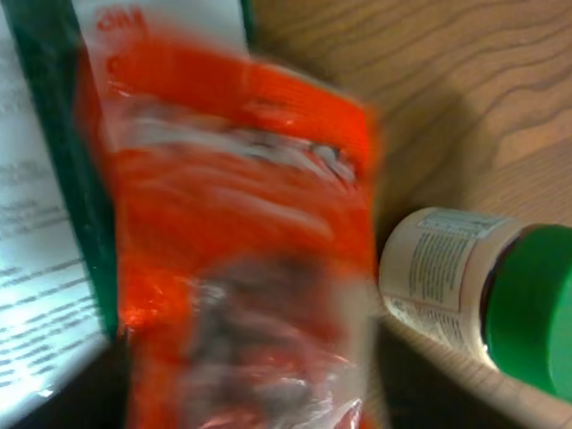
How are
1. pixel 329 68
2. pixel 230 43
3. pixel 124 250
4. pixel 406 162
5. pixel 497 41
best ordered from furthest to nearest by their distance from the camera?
pixel 497 41 > pixel 406 162 > pixel 329 68 > pixel 230 43 > pixel 124 250

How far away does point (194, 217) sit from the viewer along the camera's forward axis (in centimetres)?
11.0

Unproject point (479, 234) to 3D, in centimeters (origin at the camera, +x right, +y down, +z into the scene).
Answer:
(8.3, 0.8, 17.5)

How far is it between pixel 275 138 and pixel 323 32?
0.263 ft

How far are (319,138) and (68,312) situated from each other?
107mm

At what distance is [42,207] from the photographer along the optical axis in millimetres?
116

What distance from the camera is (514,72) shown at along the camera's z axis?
251 mm

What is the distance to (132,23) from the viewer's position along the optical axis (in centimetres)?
12.1

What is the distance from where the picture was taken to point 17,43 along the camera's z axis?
0.354 feet

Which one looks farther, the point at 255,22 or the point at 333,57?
the point at 333,57

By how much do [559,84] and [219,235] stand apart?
0.276 m

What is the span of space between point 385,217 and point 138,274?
0.473 feet

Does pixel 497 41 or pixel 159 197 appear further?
pixel 497 41

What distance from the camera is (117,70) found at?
0.118 meters

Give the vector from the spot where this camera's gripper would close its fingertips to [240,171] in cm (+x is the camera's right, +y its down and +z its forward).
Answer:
(-0.4, -4.8, 2.4)

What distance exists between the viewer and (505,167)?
25.8 centimetres

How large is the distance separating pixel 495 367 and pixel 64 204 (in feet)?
0.580

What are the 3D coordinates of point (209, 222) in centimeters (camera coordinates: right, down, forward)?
(-2.2, 0.2, 11.0)

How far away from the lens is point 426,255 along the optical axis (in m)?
0.186

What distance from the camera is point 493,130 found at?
248 millimetres

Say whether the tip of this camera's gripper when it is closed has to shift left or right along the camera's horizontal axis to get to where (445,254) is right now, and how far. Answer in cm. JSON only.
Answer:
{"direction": "right", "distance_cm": 8.0}

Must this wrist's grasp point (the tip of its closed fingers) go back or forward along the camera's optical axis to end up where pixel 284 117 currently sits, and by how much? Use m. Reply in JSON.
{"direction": "forward", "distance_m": 0.036}

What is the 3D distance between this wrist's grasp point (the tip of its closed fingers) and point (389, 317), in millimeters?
146

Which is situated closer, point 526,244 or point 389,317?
point 526,244

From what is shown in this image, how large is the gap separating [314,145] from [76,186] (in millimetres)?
81

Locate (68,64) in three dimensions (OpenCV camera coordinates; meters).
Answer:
(-0.069, -0.047, 0.115)

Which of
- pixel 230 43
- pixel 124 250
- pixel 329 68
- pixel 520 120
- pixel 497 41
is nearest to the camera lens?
pixel 124 250
